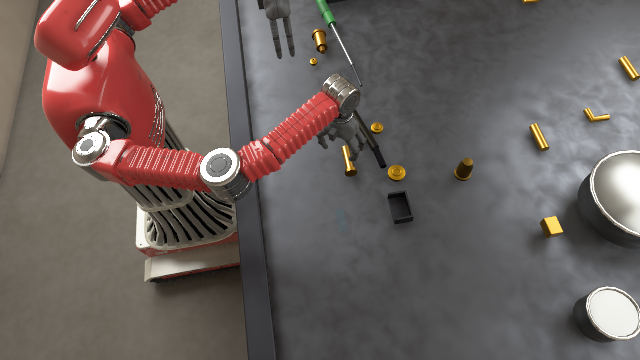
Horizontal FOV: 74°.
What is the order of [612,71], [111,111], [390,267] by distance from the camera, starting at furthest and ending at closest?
[612,71], [390,267], [111,111]

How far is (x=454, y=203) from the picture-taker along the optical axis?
4.218ft

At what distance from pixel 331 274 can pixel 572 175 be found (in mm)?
796

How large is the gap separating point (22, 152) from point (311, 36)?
75.18 inches

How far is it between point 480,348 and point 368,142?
0.675 m

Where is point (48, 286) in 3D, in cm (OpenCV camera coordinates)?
(-131.9, 51.7, 206.9)

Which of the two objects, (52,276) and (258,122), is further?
(52,276)

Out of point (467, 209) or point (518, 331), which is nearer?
point (518, 331)

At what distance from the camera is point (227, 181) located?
90.9 cm

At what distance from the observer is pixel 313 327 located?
1.146 meters

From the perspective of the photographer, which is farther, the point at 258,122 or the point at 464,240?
the point at 258,122

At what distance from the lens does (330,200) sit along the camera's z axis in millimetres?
1319

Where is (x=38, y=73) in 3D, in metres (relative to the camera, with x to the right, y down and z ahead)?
(-1.815, -0.687, 2.746)

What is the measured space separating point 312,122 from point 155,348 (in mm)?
1475

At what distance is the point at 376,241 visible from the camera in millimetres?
1247

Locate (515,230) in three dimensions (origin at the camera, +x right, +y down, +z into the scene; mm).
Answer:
(566, 146, 1233)

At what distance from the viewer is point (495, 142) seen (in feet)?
4.510

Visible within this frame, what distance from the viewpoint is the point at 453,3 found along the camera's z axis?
168.3 cm

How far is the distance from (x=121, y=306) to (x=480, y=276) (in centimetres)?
163.4

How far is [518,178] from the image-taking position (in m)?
1.310

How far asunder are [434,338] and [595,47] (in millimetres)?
1201

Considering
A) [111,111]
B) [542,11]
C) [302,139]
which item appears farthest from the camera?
[542,11]

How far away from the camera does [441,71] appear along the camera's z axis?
1.527m
